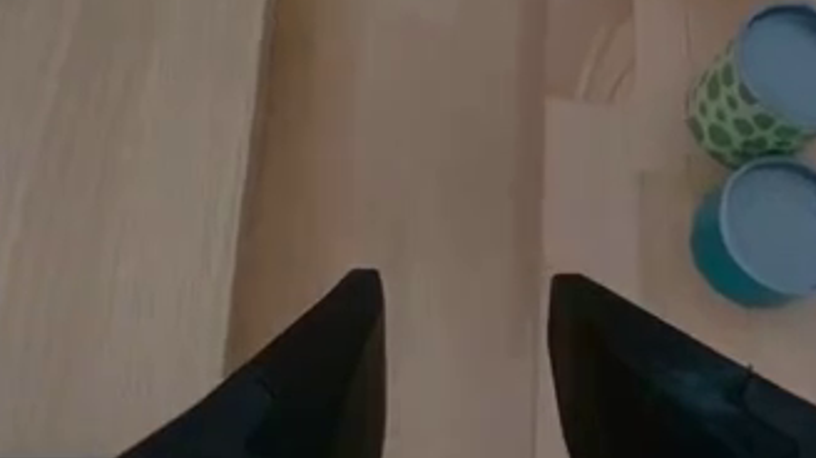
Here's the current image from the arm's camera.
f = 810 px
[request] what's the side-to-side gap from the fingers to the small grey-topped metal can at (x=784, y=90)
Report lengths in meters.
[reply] 0.157 m to the right
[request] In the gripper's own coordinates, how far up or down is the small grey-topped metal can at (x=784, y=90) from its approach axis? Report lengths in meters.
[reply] 0.030 m down
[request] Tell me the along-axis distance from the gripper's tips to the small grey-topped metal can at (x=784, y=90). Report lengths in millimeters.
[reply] 251 mm
